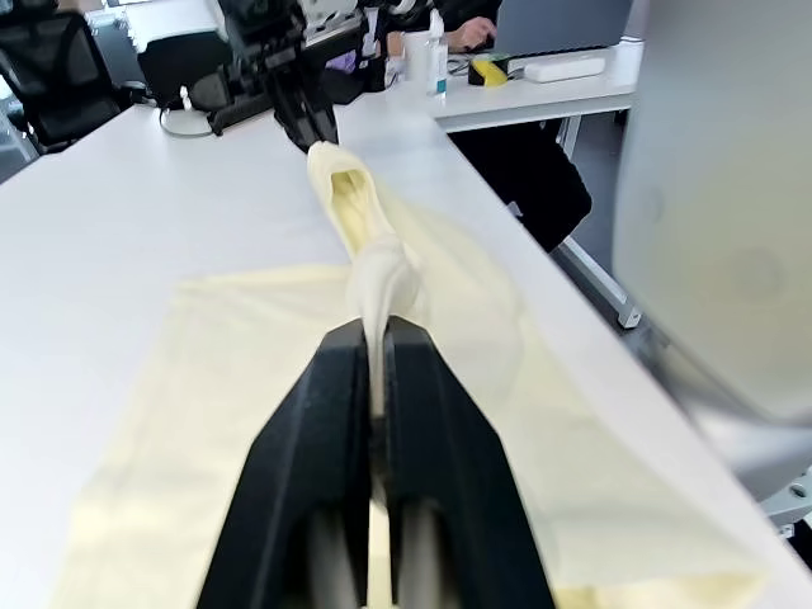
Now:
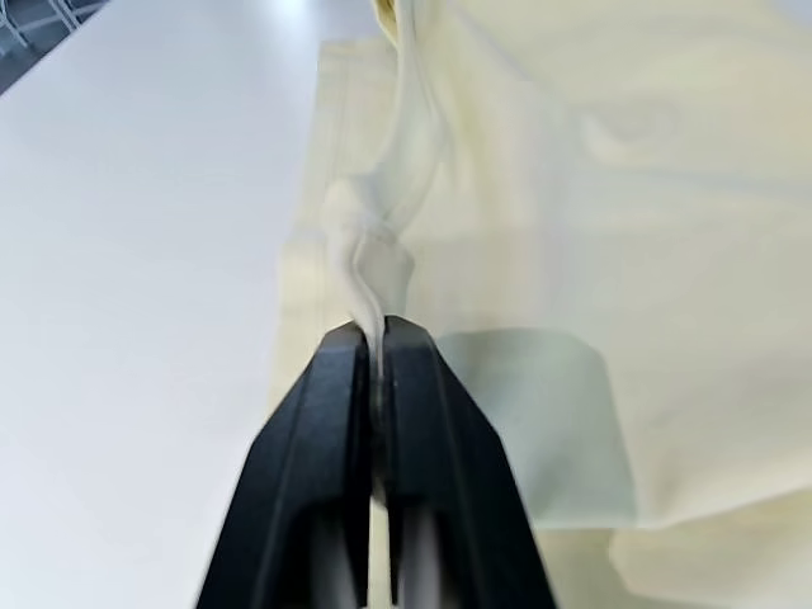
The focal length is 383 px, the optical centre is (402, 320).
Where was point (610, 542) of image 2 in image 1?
out of view
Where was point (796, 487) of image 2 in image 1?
out of view
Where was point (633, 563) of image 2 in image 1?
out of view
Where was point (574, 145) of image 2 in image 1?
hidden
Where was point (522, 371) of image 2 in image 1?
out of view
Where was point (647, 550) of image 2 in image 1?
out of view
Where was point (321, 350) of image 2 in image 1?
on the gripper
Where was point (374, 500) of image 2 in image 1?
on the gripper
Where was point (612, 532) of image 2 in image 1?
out of view
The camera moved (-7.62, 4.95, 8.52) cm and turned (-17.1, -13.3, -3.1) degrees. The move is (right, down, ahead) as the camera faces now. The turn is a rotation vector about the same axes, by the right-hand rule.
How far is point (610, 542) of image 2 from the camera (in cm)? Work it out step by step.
Match in image 1: out of view, so can't triangulate
Estimated depth ≈ 8.2 cm
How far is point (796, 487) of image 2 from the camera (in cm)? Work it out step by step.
Match in image 1: out of view, so can't triangulate
Estimated depth ≈ 7.8 cm
